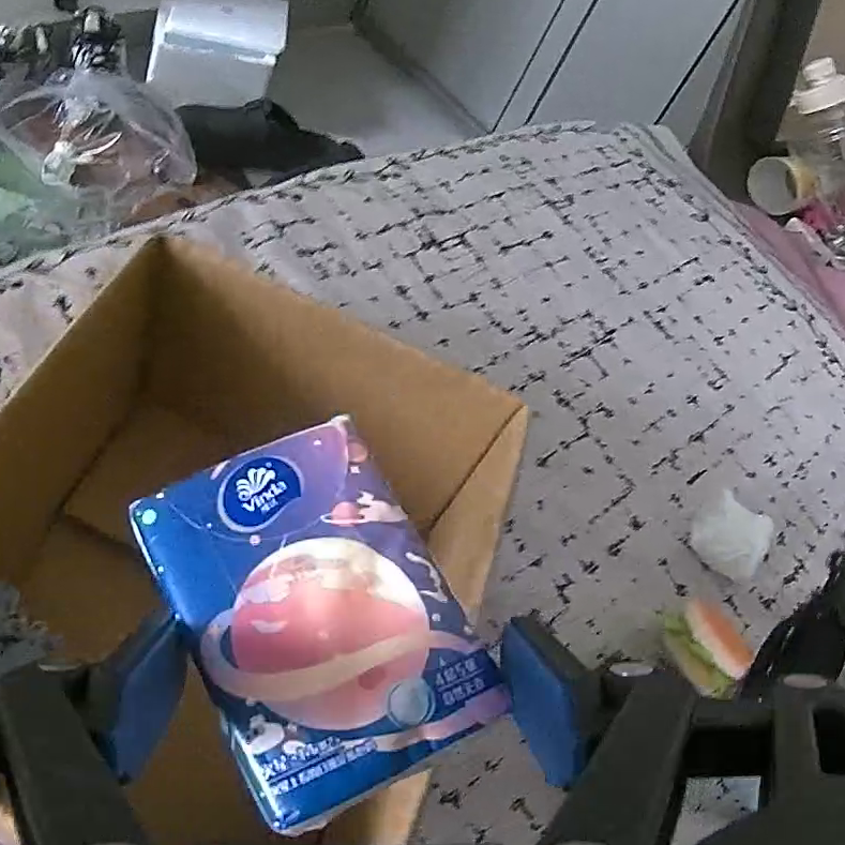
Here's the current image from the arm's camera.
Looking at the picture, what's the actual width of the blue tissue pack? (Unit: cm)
I'd estimate 4.4 centimeters.
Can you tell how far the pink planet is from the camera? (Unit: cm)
Somewhere near 13.2 centimeters.
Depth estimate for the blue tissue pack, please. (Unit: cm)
12.8 centimeters, roughly.
